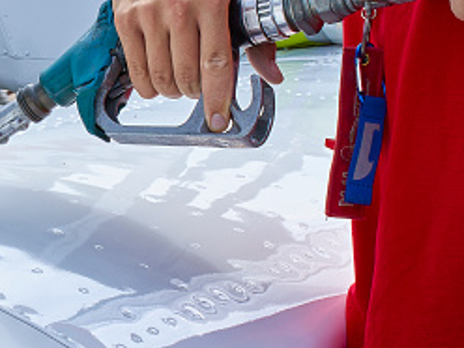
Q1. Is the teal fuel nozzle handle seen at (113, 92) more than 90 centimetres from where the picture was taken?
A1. yes

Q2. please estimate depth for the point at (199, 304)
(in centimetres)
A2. 139.5

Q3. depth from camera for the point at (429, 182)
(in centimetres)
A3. 123.2

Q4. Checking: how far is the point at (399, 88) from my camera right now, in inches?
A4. 49.0

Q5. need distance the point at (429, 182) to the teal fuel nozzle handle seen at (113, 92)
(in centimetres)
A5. 28.6

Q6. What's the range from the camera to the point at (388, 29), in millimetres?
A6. 1282

